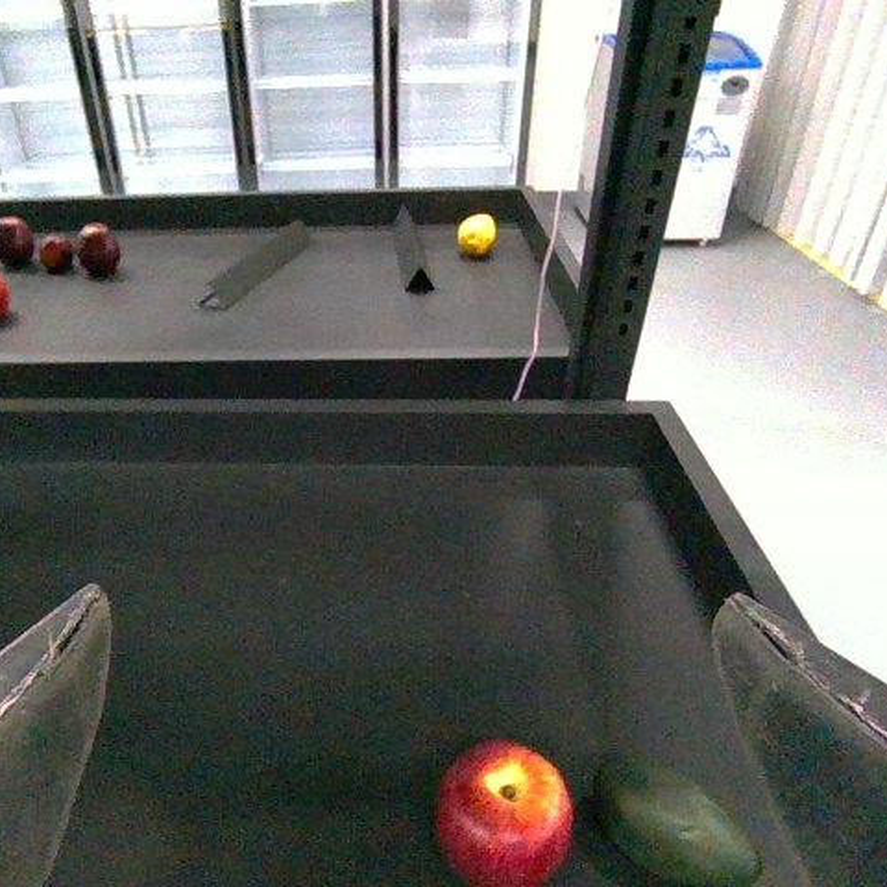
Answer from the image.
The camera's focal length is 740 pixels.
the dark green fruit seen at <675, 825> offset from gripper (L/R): 18.0 centimeters to the right
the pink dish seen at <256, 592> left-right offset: Pink dish not visible
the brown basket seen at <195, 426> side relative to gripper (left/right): Brown basket not visible
